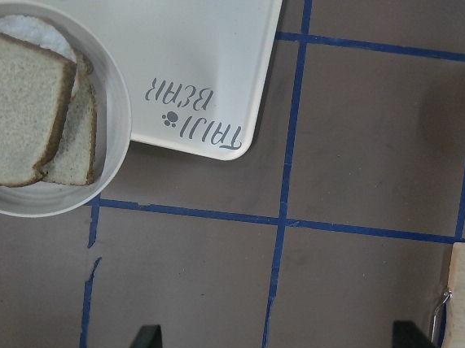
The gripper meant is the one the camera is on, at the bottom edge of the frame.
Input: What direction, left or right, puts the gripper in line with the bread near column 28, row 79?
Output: The answer is left.
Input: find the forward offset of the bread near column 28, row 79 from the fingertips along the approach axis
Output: Something like 6.4 inches.
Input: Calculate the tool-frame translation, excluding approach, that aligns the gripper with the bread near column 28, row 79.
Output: You'd move 7.5 inches left and 5.3 inches up.
